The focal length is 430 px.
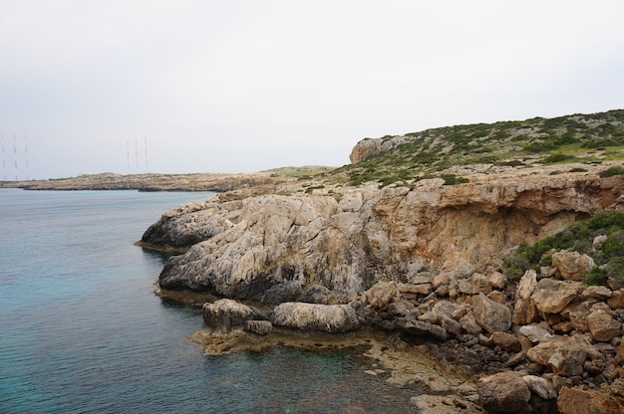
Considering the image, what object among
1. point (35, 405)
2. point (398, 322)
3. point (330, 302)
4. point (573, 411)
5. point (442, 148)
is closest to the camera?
point (573, 411)

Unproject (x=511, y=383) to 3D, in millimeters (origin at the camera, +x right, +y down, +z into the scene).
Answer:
(10580, 9367, 22734)

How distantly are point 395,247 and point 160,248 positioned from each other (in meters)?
46.5

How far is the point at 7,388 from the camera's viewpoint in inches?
1046

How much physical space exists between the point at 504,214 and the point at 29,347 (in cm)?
4065

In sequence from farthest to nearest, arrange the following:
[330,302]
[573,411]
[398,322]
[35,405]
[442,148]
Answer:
[442,148]
[330,302]
[398,322]
[35,405]
[573,411]

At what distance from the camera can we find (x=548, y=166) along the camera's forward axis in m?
41.6

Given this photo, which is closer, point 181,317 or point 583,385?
point 583,385

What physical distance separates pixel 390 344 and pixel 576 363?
12549mm

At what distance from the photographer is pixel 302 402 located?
2473cm

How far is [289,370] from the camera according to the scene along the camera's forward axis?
28688mm

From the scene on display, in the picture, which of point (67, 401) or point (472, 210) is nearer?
point (67, 401)

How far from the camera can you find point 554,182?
34.5m

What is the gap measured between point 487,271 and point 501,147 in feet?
95.0

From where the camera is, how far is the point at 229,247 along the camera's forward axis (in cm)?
4669

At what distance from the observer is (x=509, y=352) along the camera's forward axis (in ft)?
89.8

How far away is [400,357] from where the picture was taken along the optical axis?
2998cm

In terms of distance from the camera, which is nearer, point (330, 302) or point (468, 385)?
point (468, 385)

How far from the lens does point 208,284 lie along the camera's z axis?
146ft

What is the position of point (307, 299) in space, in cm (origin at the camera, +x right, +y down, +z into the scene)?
(-41, 848, 3950)

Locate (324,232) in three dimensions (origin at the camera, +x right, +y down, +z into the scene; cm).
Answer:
(130, 265, 4469)

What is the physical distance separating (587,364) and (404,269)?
19.5m

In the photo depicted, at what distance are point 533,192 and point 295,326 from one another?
2239 centimetres
